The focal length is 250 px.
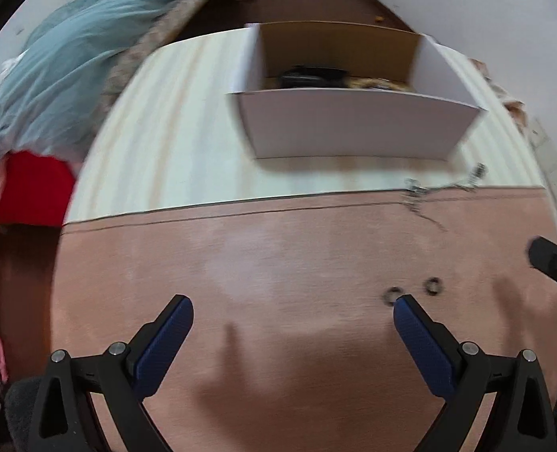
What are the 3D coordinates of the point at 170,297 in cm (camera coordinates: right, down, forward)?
(-7.9, 5.2, 16.2)

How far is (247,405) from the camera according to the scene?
0.428ft

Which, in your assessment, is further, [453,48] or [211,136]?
[453,48]

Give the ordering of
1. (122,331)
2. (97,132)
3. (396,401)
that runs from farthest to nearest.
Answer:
(97,132) → (122,331) → (396,401)

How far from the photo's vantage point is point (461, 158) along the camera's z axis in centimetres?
18.3

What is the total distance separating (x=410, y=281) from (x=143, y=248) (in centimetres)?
20.4

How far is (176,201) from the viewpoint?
7.45 inches

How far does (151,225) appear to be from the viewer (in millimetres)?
184

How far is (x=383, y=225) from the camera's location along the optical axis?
0.548 feet

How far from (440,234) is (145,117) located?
322 mm

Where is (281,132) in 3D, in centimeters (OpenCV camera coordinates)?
(0.2, -6.6, 16.5)

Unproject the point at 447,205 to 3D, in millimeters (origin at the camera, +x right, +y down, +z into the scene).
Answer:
(140, -17, 168)

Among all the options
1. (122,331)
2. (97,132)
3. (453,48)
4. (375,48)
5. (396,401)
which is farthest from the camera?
(453,48)

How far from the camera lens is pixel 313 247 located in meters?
0.166

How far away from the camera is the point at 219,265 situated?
6.59 inches

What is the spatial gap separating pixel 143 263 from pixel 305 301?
12.7cm

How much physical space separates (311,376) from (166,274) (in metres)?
0.124

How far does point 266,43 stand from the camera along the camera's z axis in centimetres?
19.3

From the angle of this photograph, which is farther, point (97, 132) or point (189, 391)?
point (97, 132)

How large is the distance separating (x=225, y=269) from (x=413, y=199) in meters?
0.153

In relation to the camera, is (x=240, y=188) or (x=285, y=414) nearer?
(x=285, y=414)

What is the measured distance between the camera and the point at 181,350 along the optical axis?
0.147 meters

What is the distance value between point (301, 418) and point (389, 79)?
32.9 cm
